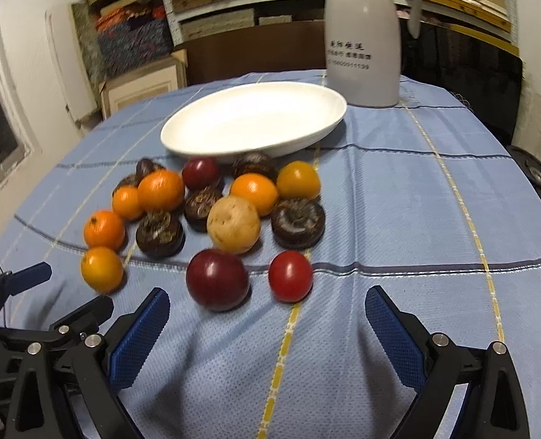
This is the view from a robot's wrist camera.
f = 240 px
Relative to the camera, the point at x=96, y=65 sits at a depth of 104.6 cm.
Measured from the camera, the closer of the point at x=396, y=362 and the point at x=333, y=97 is the point at x=396, y=362.
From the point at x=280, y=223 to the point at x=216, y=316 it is 7.9 cm.
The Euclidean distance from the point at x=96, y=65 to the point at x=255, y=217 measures 174.7 cm.
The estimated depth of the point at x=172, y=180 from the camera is 20.5 cm.
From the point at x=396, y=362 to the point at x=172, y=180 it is 21.0 cm.
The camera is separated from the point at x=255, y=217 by 17.0 cm.
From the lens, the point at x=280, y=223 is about 17.4 cm away.
